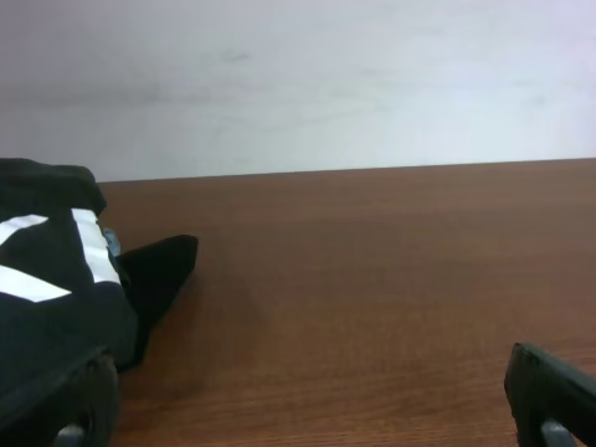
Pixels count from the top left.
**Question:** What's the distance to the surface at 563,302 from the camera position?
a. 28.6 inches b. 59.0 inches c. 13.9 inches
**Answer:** c

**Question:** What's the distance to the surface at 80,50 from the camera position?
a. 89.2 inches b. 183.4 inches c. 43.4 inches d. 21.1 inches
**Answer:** d

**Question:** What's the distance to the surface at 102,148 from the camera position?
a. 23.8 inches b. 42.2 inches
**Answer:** a

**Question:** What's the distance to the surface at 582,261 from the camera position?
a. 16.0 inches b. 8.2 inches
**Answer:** a

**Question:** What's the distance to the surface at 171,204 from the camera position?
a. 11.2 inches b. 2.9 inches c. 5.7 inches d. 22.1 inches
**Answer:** d

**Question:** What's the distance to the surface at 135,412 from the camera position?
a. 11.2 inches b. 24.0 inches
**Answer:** a

